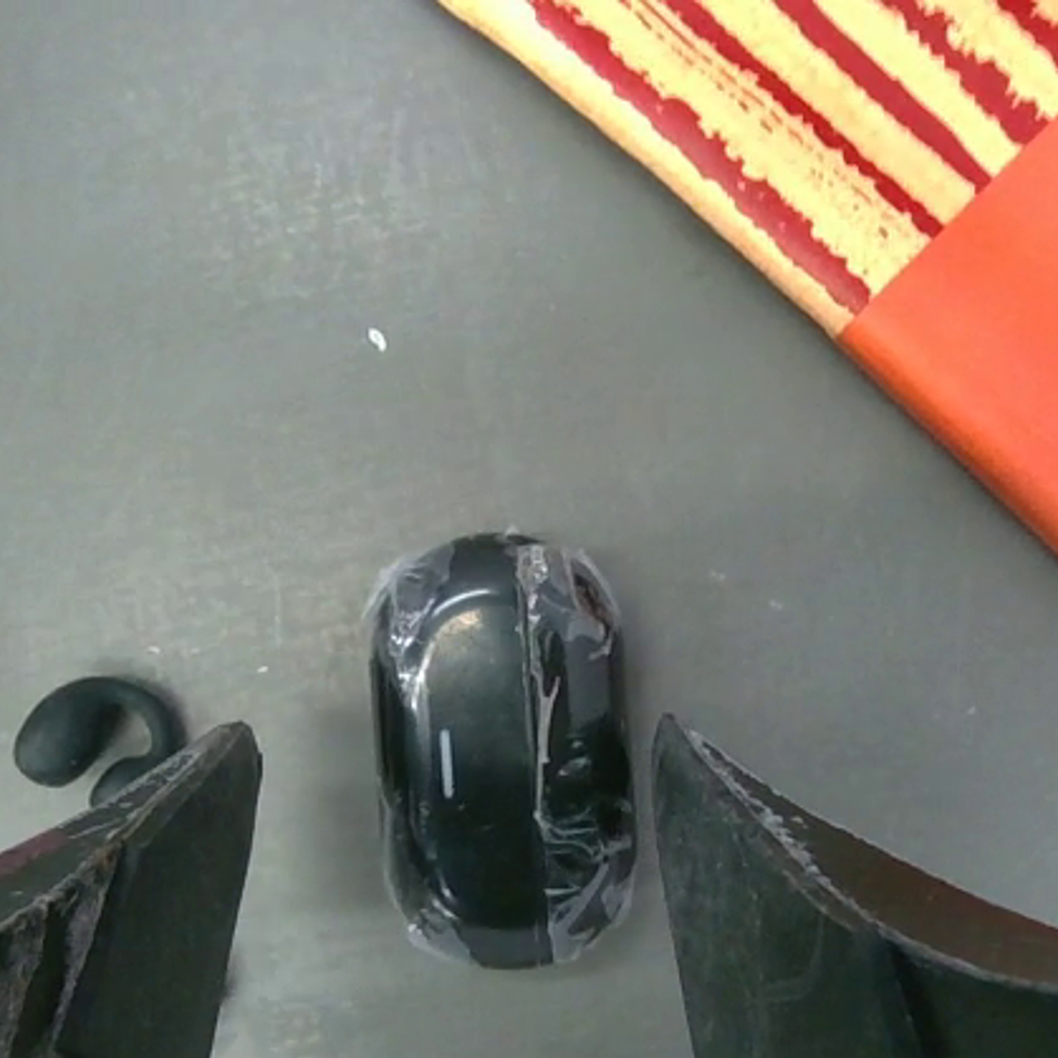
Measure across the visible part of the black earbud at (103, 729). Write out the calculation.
Physical size ≈ 2.4 cm
Edge pixels: (33, 781), (155, 692)
Size in the image = sqrt((155 - 33)^2 + (781 - 692)^2) = 151 px
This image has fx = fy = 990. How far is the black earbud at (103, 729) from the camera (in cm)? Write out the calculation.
Depth = focal length * physical size / size in the image = 990 * 2.4 / 151 = 15.7 cm
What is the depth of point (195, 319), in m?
0.173
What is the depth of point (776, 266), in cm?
15.4
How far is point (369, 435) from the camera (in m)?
0.171
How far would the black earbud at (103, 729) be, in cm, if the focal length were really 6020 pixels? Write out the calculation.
Depth = focal length * physical size / size in the image = 6020 * 2.4 / 151 = 95.7 cm
